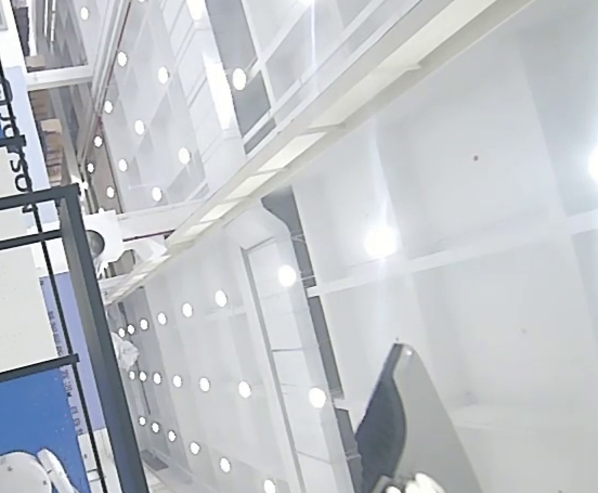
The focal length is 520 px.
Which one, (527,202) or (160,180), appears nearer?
(527,202)

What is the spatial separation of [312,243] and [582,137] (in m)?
2.398

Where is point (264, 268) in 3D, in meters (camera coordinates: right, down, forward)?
(-0.362, 0.231, 5.937)

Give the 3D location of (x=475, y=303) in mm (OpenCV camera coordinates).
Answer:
(1366, 474, 4643)

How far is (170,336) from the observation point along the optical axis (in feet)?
22.220

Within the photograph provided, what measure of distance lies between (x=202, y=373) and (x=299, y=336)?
1.631 metres

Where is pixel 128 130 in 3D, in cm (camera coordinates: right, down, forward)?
(-201.4, -144.1, 626.5)

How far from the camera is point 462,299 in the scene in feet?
15.491

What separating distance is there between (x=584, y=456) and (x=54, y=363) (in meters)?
3.842

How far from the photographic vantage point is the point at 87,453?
2.904m

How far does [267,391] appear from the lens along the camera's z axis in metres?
5.942

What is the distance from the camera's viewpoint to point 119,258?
6387 millimetres

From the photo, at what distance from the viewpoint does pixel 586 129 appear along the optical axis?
160.40 inches

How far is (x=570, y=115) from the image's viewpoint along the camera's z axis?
414.7 cm

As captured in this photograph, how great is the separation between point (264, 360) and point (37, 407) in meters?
3.395

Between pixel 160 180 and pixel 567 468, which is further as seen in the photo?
pixel 160 180

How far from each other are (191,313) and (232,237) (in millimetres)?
1188

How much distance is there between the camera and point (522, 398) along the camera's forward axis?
445.6 centimetres

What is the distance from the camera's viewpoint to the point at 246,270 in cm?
605.3

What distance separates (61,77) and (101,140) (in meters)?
0.849
